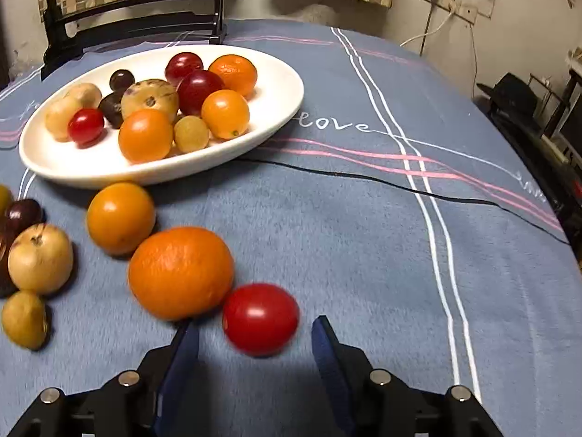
Question: width of the red tomato?
Answer: approximately 3.1cm

Question: How far into the scene is the pale round fruit, counting from the camera?
Answer: approximately 11.2cm

Question: Is the big orange located at x=181, y=272 or the smaller orange located at x=120, y=218 the nearer one?
Answer: the big orange

Question: For the red tomato and the dark plum, whose distance to the camera is larger?
Answer: the dark plum

